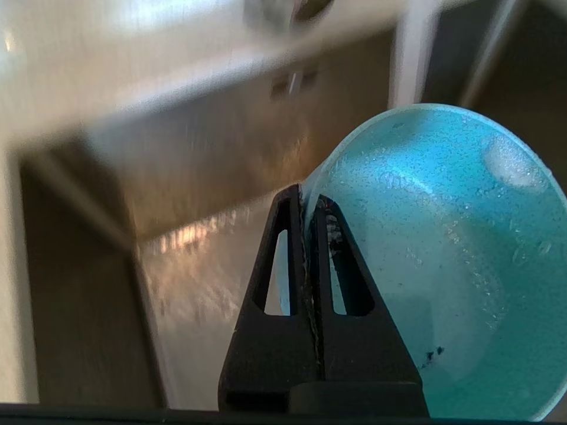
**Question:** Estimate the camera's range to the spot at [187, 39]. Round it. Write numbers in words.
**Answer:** thirty-five centimetres

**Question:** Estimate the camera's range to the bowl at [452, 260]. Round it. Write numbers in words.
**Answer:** seventeen centimetres

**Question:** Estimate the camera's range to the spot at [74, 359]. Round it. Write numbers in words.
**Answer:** twenty-six centimetres

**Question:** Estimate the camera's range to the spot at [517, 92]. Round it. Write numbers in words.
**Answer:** forty-five centimetres

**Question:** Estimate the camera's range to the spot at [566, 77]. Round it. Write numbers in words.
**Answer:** thirty-nine centimetres

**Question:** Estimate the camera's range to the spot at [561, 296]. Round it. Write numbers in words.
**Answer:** fourteen centimetres

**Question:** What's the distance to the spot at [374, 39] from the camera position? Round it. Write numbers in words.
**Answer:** thirty-nine centimetres

